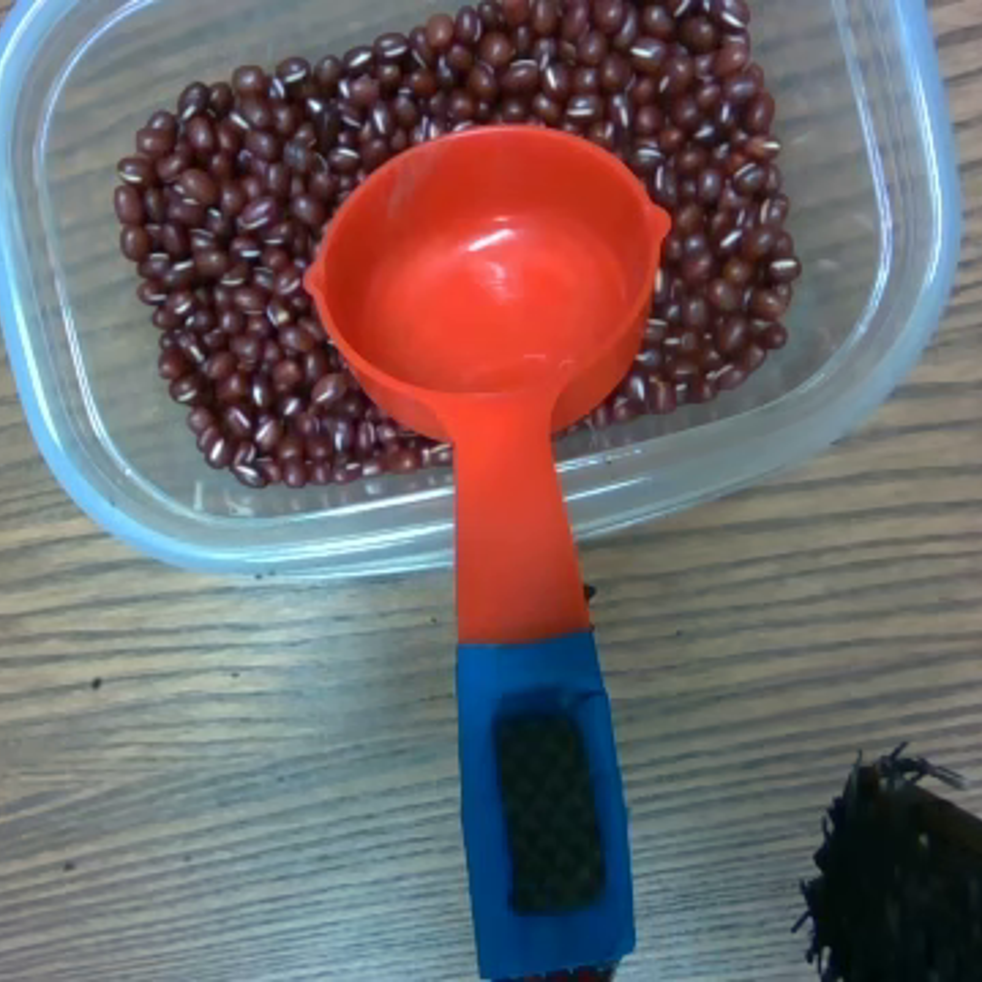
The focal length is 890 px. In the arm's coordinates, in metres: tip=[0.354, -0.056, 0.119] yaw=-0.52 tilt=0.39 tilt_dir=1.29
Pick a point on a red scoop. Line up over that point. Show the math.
Red scoop: pixel (489, 301)
Spot straight below the gripper: (433, 701)
Offset right in the picture ≈ 0.007 m
Offset up in the picture ≈ 0.068 m
Picture right, in the arm's axes = (cos(yaw), sin(yaw)) = (cos(-0.52), sin(-0.52)) = (0.868, -0.497)
Picture up, in the arm's axes = (-sin(yaw), cos(yaw)) = (0.497, 0.868)
Move = offset right × picture right + offset up × picture up = 0.007 × (0.868, -0.497) + 0.068 × (0.497, 0.868) = (0.040, 0.056) m
New position = tip + move = (0.354, -0.056) + (0.040, 0.056) = (0.394, 0.000) m
Length of the move = √(0.040² + 0.056²) = 0.069 m
Lined up to begin with (within 0.02 m)? 0.069 ≥ 0.02, so no
